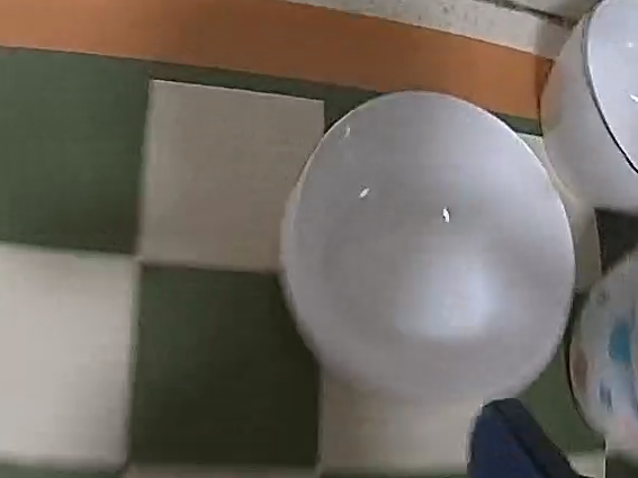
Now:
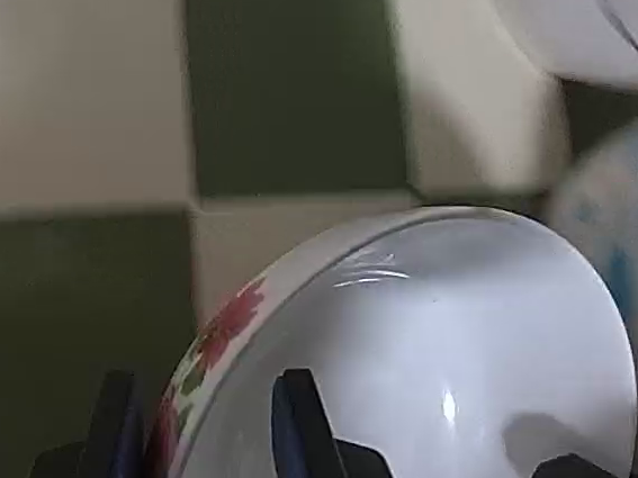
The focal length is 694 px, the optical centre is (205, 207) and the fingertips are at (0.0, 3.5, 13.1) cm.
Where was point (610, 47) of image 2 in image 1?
[626, 179]
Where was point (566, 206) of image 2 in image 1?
[592, 299]
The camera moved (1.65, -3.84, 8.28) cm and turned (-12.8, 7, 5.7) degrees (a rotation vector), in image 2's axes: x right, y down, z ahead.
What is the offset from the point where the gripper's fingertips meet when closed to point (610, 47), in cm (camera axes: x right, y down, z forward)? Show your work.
Same point in image 1: (626, 179)
Lens distortion: too large to triangulate
Estimated depth ≈ 19.9 cm
Right of the camera ≈ 13.5 cm
Down from the camera ≈ -5.3 cm
From the fingertips = (right, down, depth) − fingertips = (13.5, -5.3, 19.9) − (0.0, 3.5, 13.1) = (13.5, -8.8, 6.8) cm
Would the fingertips close on that exact spot? no
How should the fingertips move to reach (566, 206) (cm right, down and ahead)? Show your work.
Same point in image 1: (592, 299)
Lens distortion: too large to triangulate
Estimated depth ≈ 22.0 cm
Right of the camera ≈ 12.6 cm
Down from the camera ≈ 0.0 cm
From the fingertips = (right, down, depth) − fingertips = (12.6, 0.0, 22.0) − (0.0, 3.5, 13.1) = (12.6, -3.5, 8.9) cm
Would the fingertips close on that exact spot? no
